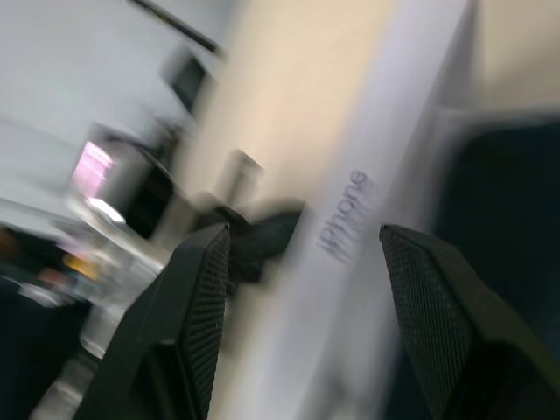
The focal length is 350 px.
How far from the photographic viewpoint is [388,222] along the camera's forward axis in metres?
0.11

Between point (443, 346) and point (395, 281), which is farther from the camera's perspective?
point (395, 281)

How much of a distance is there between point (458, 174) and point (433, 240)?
9.1cm

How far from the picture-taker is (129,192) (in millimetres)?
180

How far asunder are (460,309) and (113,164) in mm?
170

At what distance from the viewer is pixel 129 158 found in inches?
7.17

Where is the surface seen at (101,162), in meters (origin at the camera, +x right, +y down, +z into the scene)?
(-0.092, -0.025, 0.181)

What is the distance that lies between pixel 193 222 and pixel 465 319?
0.558 feet

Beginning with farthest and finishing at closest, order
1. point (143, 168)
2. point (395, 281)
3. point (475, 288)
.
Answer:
point (143, 168) > point (395, 281) > point (475, 288)

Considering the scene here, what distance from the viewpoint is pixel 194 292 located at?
65mm

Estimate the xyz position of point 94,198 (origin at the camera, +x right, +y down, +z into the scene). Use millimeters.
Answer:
(-90, -6, 172)

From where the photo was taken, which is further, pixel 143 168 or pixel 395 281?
pixel 143 168

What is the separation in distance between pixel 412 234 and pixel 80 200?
0.16m

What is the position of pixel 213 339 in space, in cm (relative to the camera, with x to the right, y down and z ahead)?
(-1.3, 2.8, 7.5)

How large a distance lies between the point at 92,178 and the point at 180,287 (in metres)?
0.14

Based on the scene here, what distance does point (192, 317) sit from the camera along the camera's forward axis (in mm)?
62

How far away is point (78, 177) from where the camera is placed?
18.3 centimetres

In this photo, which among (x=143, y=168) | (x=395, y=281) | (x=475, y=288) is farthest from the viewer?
(x=143, y=168)

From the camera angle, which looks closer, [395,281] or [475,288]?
[475,288]

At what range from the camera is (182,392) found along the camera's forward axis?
6.2cm

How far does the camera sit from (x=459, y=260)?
73 mm

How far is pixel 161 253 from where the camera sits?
0.21m
